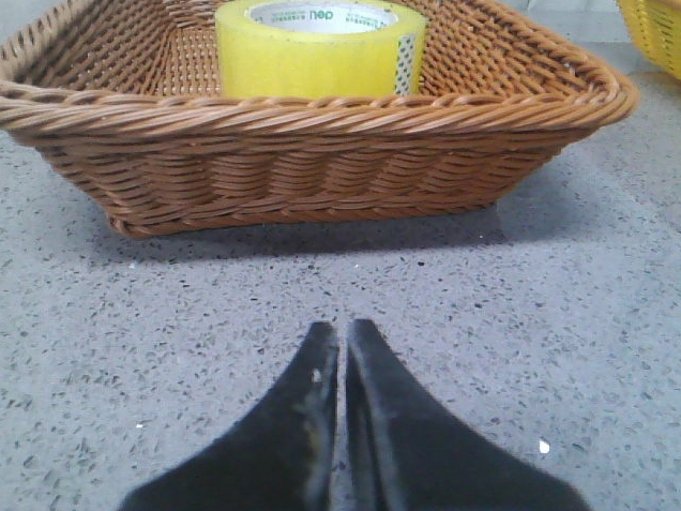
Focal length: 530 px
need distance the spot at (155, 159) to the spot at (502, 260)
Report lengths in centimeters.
approximately 14.0 centimeters
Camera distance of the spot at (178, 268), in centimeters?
approximately 20.5 centimeters
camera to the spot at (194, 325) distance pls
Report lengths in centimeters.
approximately 18.2 centimeters
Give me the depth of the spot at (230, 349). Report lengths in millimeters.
approximately 174 millimeters
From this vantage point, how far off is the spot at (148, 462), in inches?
approximately 5.6 inches
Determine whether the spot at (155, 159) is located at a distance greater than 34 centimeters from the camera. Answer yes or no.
no
